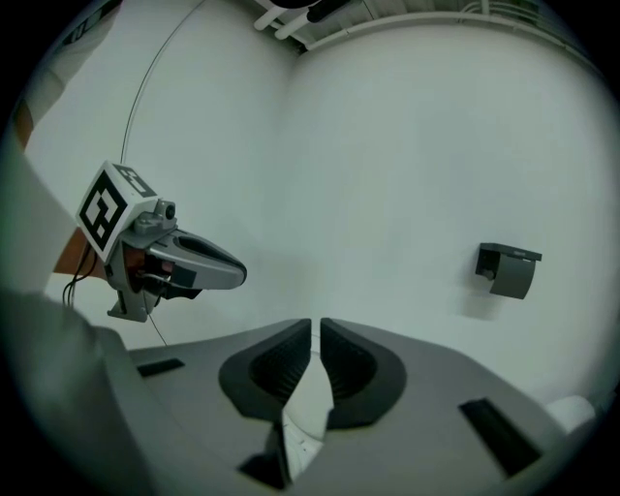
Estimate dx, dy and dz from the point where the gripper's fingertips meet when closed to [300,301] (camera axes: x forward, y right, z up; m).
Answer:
(0.621, -0.058, -0.231)

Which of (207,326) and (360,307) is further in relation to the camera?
(207,326)

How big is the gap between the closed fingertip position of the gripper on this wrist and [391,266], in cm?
46.8

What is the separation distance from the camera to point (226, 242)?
27.59 inches

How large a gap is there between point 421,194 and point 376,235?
0.216m

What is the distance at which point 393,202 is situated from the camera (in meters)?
0.468

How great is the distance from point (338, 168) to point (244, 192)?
1.683 feet

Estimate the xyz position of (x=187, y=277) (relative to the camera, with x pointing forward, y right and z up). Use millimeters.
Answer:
(109, -116, -28)

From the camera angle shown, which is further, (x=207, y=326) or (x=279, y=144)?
(x=279, y=144)

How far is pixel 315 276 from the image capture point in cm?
67.1

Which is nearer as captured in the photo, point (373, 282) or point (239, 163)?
point (373, 282)

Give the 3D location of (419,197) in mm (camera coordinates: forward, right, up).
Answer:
(414, 358, 168)

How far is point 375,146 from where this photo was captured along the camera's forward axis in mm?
487

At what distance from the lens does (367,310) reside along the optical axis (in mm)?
529

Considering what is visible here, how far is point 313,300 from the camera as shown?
26.79 inches

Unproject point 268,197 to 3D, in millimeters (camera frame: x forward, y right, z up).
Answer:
(861, -277, 311)

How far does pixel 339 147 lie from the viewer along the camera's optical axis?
578mm

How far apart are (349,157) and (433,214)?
399 millimetres

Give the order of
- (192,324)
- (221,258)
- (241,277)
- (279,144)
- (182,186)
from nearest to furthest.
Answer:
(241,277)
(221,258)
(182,186)
(192,324)
(279,144)

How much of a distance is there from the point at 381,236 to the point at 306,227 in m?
0.344

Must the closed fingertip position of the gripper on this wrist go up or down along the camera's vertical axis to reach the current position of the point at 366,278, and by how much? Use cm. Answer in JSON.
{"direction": "down", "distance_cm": 6.7}

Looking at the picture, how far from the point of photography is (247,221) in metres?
0.783

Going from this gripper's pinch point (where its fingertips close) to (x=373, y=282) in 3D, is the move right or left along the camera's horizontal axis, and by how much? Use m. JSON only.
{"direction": "right", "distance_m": 0.232}

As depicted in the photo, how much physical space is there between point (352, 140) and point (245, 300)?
105.2 cm

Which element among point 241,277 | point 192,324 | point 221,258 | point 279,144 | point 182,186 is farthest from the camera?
point 279,144

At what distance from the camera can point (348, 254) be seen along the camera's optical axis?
57.5 cm

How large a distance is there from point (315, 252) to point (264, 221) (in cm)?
42.4
